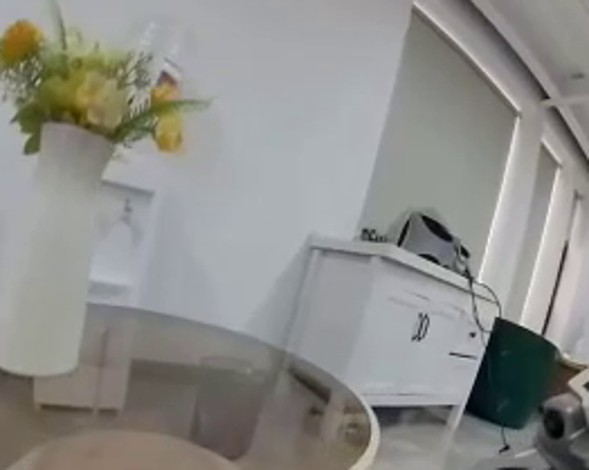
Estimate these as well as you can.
How much distance separates the camera from point (284, 109)? Round it.
=> 1.6 m
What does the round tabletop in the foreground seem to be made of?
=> It seems to be made of see-through glass.
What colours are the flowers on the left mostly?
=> Yellow and orange
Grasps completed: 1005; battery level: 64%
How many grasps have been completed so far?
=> So far, 1005 grasps have been completed.
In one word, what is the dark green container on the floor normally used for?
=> Trash
